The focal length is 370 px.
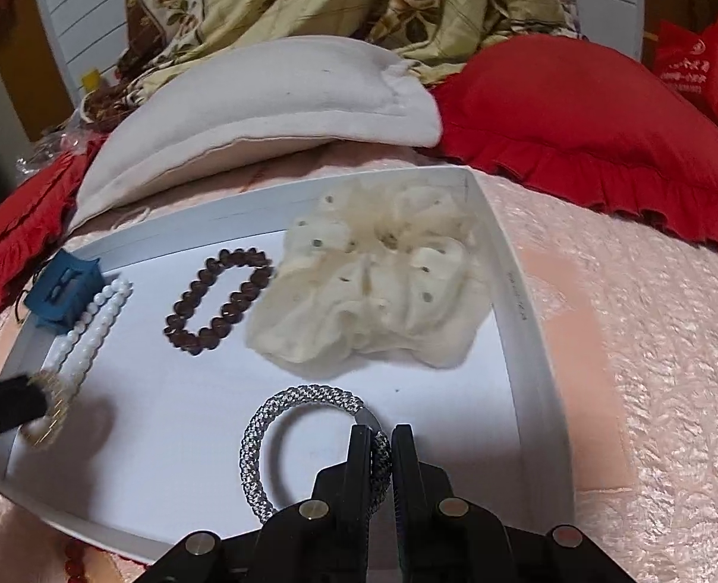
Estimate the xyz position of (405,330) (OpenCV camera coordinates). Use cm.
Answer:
(1.9, 1.6, 14.7)

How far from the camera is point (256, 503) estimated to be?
0.359ft

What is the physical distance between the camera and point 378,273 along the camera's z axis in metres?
0.152

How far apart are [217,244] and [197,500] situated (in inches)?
7.13

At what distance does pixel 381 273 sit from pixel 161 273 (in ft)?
0.602

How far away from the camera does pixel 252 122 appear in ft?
0.900

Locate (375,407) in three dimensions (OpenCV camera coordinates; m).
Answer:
(0.007, 0.048, 0.147)

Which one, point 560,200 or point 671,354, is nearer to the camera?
point 671,354

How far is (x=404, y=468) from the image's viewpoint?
0.297 ft

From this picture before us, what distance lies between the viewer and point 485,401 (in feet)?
0.464

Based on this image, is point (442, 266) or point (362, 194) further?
point (362, 194)

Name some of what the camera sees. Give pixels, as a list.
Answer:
- red bead bracelet (78, 582)
- silver braided bracelet (280, 415)

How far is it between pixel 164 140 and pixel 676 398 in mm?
425

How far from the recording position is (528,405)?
0.126m

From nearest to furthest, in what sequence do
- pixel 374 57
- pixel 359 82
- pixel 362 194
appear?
pixel 362 194 < pixel 359 82 < pixel 374 57

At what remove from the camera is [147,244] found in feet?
0.849

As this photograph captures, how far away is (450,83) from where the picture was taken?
36.4cm

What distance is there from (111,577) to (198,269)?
0.201 meters
